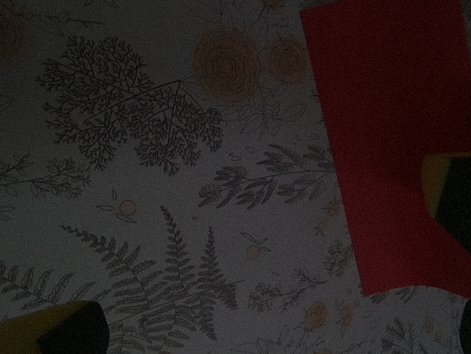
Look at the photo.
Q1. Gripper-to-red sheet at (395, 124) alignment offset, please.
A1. Right by 2.9 in and up by 0.1 in

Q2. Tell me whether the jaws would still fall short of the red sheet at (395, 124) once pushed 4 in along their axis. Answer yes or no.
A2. Yes

